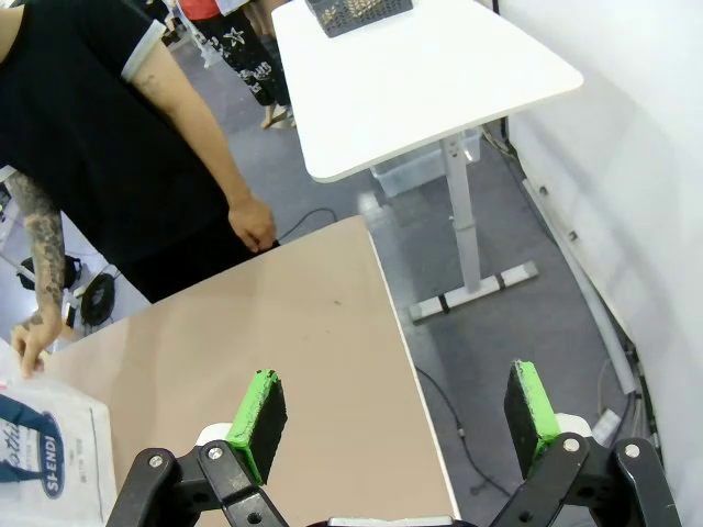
Does the camera see the surface at (x=510, y=352) from a shorter distance than the surface at (x=221, y=452)? Answer yes or no.
=> no
how much deeper in the frame is the surface at (x=140, y=224) than the surface at (x=599, y=472)
In m, please.
=> around 0.561 m
Find the depth of the surface at (x=54, y=171). In m, please.
=> around 0.505 m
How far away does the surface at (x=62, y=105) sit from the point where this was shot in m?
=> around 0.441 m
Camera-to-surface at (x=224, y=453) range in m?
=> around 0.085 m
If you stretched a string from the surface at (x=62, y=105) straight to the surface at (x=221, y=452), how long would it be in m?
=> around 0.598 m
how far is the surface at (x=224, y=453) from the surface at (x=140, y=224) in real life
In m, please.
=> around 0.653 m
